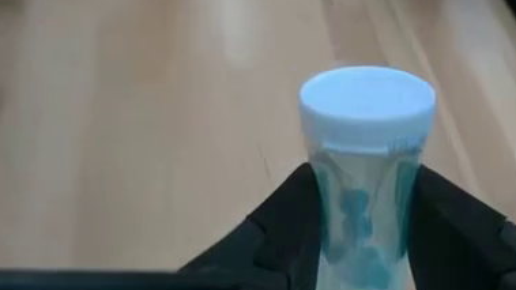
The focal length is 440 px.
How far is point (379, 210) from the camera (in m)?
0.087
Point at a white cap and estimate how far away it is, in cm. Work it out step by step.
Location: (368, 105)
Edges: (300, 110), (433, 110)
Span in pixels = 433 - 300 = 133 px
Physical span: about 2.5 cm
Depth = focal length * physical span / span in pixels = 440 * 2.5 / 133 = 8.3 cm
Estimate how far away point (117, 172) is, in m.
0.266
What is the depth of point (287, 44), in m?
0.377
